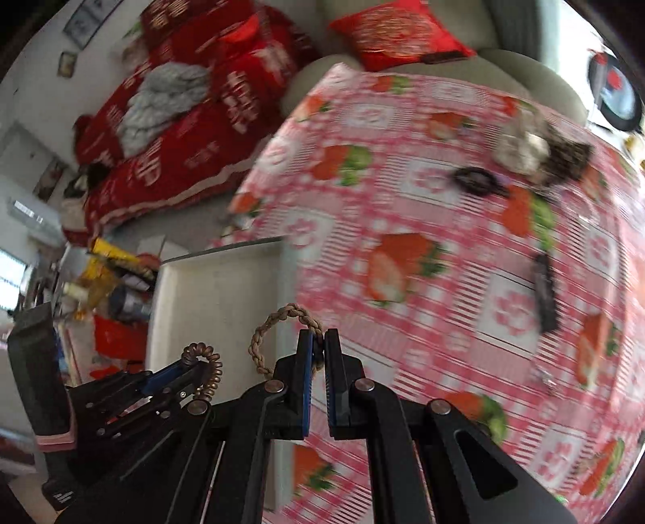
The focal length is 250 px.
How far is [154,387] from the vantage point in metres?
0.153

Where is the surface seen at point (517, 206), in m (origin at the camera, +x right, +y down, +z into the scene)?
(0.233, -0.079, 0.208)

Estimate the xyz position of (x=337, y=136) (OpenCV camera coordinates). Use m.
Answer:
(0.033, -0.217, 0.346)

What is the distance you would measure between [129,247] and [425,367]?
6.768 ft

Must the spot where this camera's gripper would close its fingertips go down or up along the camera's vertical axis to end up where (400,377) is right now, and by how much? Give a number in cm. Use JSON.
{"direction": "down", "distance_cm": 5.5}

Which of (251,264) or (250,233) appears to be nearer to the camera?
(251,264)

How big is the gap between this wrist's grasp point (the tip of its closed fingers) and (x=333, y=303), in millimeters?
123

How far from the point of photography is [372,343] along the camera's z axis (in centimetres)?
22.2

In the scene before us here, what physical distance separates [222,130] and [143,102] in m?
0.744

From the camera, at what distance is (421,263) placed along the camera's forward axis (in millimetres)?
232

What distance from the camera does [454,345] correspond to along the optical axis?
193mm

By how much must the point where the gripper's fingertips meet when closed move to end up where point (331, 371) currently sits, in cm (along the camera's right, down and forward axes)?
(0.5, -0.1, -4.3)

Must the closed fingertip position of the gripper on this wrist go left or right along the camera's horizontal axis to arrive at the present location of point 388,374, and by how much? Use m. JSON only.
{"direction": "right", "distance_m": 0.065}

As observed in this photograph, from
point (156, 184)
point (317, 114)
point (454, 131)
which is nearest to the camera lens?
point (454, 131)

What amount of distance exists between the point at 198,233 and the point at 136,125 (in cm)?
80.7

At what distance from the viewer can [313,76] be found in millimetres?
585

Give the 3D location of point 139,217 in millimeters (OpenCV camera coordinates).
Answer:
(-1447, -472, 1617)

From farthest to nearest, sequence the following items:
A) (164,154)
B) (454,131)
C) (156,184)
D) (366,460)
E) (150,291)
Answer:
(156,184) > (164,154) > (150,291) > (454,131) > (366,460)

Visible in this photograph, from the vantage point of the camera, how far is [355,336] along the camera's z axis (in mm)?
231

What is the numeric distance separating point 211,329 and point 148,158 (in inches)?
50.45

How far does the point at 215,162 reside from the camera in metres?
0.999

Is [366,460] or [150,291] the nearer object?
[366,460]

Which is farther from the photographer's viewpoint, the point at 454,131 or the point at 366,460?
the point at 454,131

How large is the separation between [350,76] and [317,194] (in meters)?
0.343

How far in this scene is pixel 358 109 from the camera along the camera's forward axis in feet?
1.174

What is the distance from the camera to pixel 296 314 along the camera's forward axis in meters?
0.138

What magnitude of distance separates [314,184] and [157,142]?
125.1 centimetres
